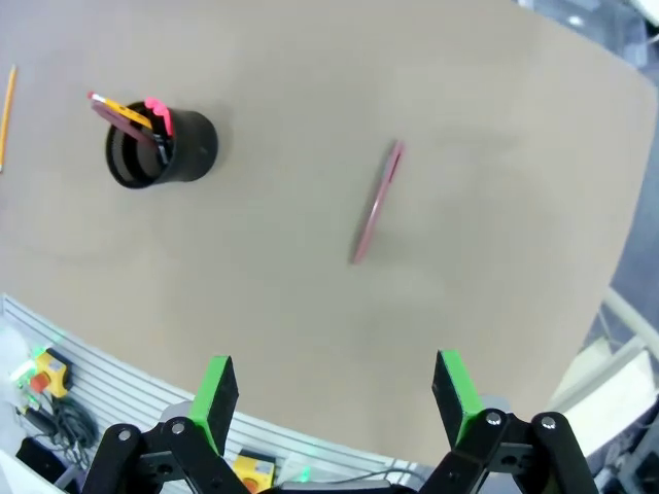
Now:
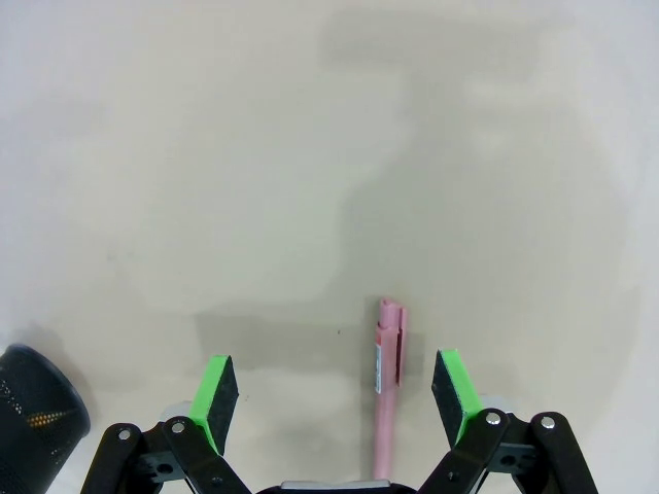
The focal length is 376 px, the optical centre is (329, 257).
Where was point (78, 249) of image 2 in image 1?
[279, 77]
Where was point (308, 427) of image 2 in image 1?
[341, 195]
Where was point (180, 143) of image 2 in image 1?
[349, 58]
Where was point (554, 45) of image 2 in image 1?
[489, 77]
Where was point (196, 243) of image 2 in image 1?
[337, 93]
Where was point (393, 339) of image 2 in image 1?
[397, 155]
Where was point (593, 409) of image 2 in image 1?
[482, 255]
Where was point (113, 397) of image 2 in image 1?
[243, 154]
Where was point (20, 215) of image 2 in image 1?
[251, 52]
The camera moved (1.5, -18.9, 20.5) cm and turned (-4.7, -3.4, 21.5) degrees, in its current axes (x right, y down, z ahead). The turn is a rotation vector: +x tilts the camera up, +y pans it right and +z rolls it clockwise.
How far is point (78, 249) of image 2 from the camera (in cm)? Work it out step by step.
In image 1: (279, 77)
Lens distortion: too large to triangulate
Estimated depth: about 15.3 cm
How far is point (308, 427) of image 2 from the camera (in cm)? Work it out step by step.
In image 1: (341, 195)
Lens distortion: too large to triangulate
Estimated depth: about 18.0 cm
